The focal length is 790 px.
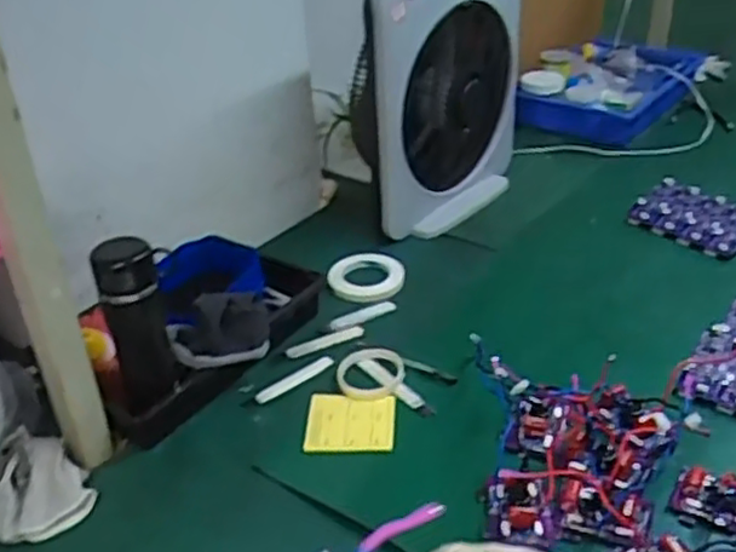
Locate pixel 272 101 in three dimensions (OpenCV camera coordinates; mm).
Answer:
(-168, -310, 1407)

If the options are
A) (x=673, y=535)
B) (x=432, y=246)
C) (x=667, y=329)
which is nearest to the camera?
(x=673, y=535)

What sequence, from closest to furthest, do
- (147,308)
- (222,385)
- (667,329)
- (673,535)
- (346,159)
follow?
1. (673,535)
2. (147,308)
3. (222,385)
4. (667,329)
5. (346,159)

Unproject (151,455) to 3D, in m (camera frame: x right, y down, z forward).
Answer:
(-0.263, 0.218, 0.965)

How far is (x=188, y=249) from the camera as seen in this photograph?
48.14 inches

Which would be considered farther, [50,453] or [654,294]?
[654,294]

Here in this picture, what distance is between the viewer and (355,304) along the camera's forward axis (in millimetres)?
1239

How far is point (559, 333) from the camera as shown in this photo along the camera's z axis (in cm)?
126.5

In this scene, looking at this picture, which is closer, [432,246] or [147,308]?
[147,308]

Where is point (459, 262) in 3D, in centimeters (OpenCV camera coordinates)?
(15.7, -2.4, 136.4)

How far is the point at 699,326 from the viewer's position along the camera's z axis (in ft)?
4.113

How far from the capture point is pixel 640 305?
126.1cm

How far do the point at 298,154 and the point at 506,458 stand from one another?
0.802 m

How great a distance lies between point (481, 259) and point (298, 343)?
1.260ft

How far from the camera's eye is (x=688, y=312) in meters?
1.248

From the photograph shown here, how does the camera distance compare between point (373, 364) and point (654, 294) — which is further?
point (654, 294)

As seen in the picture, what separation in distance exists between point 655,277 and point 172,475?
80.0cm

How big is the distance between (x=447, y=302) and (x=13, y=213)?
697 millimetres

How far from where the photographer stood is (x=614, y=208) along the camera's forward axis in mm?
1501

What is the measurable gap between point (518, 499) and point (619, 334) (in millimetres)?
472

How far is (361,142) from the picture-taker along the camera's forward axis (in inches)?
55.19

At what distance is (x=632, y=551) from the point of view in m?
0.812

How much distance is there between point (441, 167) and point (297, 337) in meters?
0.443
